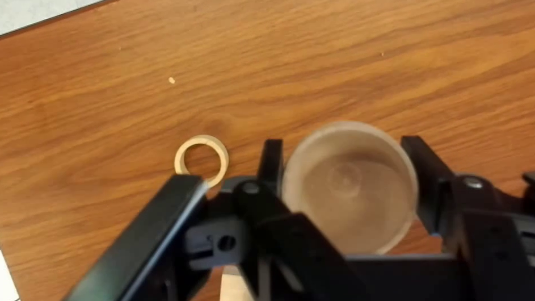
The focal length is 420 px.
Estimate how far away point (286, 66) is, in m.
0.321
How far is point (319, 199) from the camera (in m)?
0.171
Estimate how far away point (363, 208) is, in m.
0.166
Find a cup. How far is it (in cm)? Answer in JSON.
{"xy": [349, 178], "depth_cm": 17.2}
